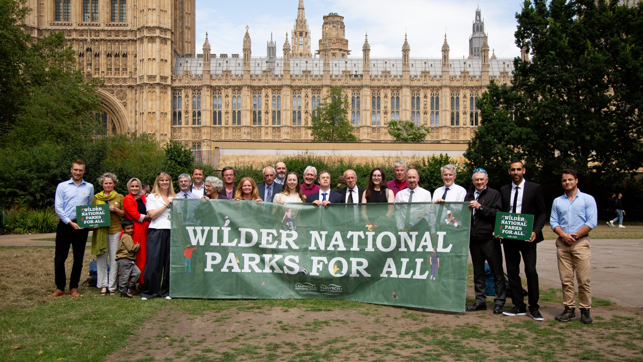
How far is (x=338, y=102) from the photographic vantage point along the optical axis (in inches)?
1710

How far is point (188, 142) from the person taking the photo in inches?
1996

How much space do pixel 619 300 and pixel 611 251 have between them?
20.7 ft

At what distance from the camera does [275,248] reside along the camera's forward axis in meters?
8.05

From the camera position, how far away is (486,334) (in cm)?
628

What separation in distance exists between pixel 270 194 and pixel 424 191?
8.02 ft

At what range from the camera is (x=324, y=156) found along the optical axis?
36625mm

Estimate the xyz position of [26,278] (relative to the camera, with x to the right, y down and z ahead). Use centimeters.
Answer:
(-464, 152, 958)

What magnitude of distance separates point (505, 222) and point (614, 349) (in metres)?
1.96

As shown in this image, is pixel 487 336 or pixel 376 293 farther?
pixel 376 293

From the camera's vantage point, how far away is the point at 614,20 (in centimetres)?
2627

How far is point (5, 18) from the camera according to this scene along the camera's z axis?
2822 cm

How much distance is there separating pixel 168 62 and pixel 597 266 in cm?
4460

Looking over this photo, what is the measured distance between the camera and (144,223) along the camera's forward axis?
8.60 m

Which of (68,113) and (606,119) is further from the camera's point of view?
(68,113)

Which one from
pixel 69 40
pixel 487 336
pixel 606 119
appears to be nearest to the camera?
pixel 487 336

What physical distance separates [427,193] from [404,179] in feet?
2.84

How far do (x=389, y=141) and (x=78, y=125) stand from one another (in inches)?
826

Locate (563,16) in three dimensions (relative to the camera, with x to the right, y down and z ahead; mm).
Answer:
(10802, -7359, 27234)

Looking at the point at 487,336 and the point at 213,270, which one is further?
the point at 213,270

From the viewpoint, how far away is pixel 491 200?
7.46 meters

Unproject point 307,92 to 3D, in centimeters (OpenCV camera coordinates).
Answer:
(-116, -751, 5188)

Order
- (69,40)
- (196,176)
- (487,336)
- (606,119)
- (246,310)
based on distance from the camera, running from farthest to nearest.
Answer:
(69,40) > (606,119) > (196,176) > (246,310) > (487,336)
